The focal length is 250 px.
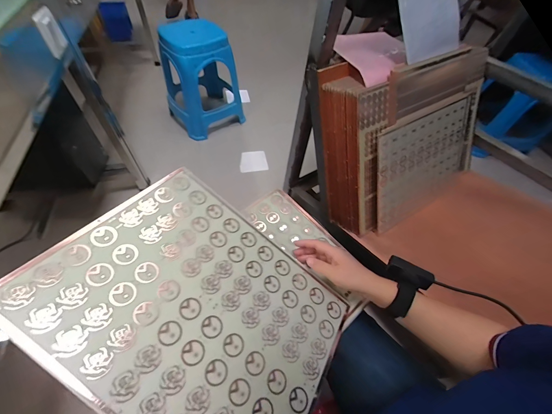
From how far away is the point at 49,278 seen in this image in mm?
301

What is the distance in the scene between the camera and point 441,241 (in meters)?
0.756

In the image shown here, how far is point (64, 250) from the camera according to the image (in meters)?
0.320

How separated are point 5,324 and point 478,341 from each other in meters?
0.578

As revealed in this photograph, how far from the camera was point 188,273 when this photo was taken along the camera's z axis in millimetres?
377

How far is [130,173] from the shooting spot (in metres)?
1.051

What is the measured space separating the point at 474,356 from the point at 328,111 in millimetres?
535

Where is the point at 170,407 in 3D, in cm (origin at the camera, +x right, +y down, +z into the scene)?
(-12.1, 22.9, 28.8)

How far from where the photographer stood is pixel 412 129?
0.681 metres

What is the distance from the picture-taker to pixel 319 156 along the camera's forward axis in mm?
716

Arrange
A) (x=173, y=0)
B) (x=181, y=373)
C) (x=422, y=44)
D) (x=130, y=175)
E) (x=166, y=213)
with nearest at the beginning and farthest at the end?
(x=181, y=373) < (x=166, y=213) < (x=422, y=44) < (x=130, y=175) < (x=173, y=0)

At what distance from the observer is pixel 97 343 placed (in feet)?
0.946

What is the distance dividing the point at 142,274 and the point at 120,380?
0.121m

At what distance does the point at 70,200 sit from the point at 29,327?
943 mm

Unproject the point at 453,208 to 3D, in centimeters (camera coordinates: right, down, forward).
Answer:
(56.5, 0.3, 80.1)

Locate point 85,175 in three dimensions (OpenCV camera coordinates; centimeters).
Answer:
(-71.8, -12.0, 94.9)

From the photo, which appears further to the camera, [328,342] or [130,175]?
[130,175]

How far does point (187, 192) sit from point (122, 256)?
0.145 m

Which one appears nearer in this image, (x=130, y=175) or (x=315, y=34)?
(x=315, y=34)

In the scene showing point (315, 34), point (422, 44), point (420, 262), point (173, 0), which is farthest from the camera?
point (173, 0)

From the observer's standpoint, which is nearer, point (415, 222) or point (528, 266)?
point (528, 266)

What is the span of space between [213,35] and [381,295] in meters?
1.291

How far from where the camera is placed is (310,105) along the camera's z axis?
65.5 centimetres
